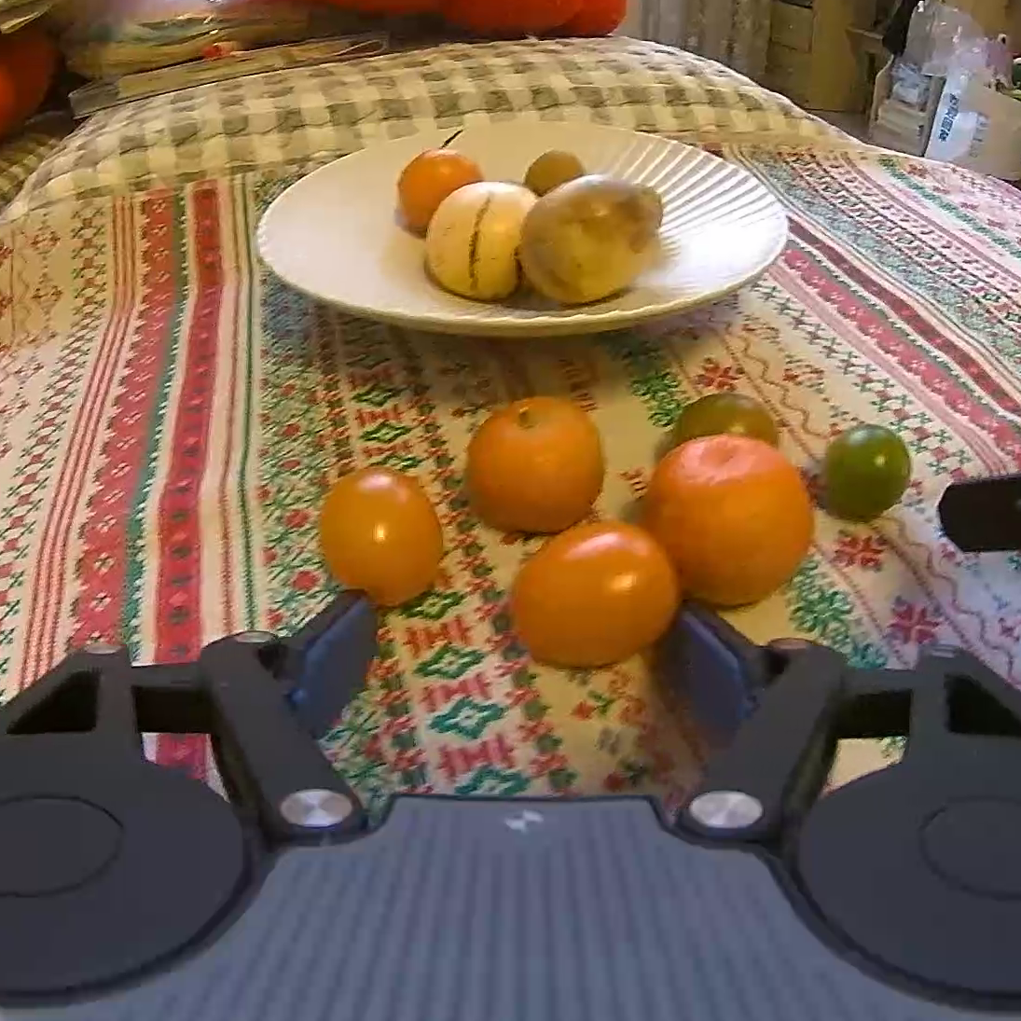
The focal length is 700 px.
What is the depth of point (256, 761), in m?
0.068
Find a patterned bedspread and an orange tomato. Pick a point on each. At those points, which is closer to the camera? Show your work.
Patterned bedspread: pixel (131, 434), depth ≈ 22.8 cm
Orange tomato: pixel (598, 593), depth ≈ 14.5 cm
Compare the depths: 14.5 < 22.8
Closer: orange tomato
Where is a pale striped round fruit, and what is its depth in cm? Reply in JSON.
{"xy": [474, 236], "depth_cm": 25.2}
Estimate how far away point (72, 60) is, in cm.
45.6
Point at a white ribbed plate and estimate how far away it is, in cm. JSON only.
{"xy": [334, 240], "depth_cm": 27.2}
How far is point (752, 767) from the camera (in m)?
0.067
